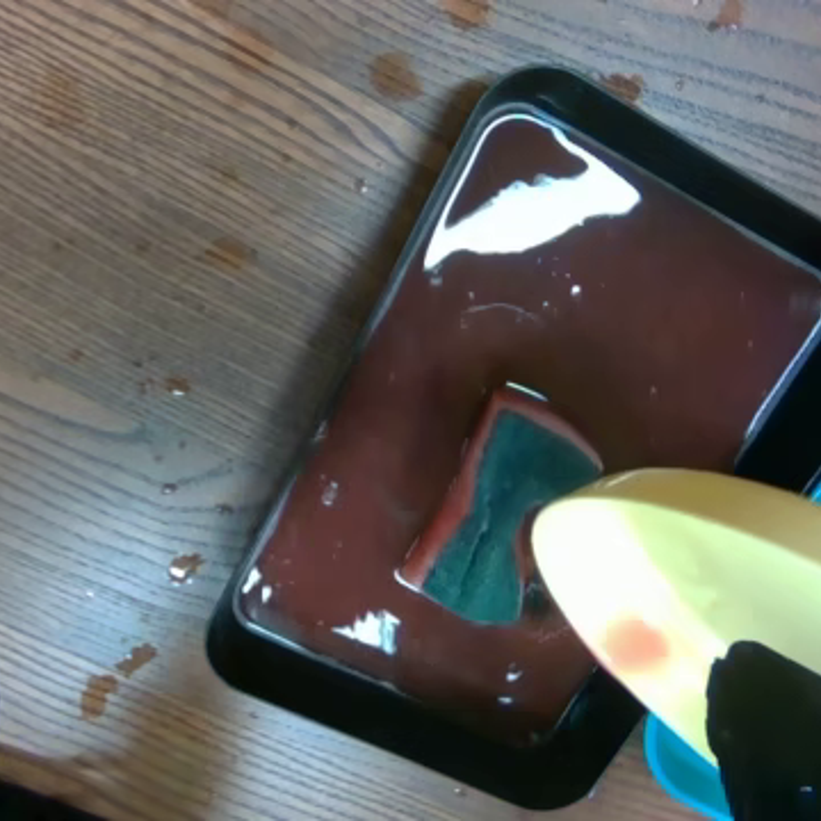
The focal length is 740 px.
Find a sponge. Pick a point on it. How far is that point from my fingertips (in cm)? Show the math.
Where the fingertips would meet: pixel (347, 675), depth ≈ 9.5 cm
Sponge: pixel (530, 464), depth ≈ 30.6 cm
Forward = object depth - fingertip depth = 30.6 - 9.5 = 21.1 cm
Right of the fingertips ≈ 7.3 cm
Down from the fingertips ≈ -1.3 cm
Total distance = sqrt(forward^2 + right^2 + down^2) = sqrt(21.1^2 + 7.3^2 + (-1.3)^2) = 22.4 cm
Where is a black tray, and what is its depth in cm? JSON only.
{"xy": [541, 776], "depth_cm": 35.0}
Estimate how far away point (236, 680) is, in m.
0.32
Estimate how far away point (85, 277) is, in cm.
30.4
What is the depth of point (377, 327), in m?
0.31
